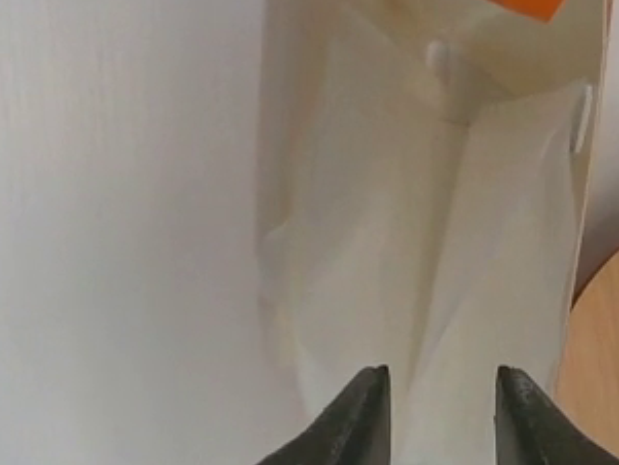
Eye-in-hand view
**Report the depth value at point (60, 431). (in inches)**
The distance from the camera to point (60, 431) is 11.2 in.

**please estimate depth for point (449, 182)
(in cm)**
Point (449, 182) is at a depth of 24.4 cm.

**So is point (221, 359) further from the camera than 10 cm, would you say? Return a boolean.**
true

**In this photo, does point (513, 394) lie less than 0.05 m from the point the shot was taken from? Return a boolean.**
false

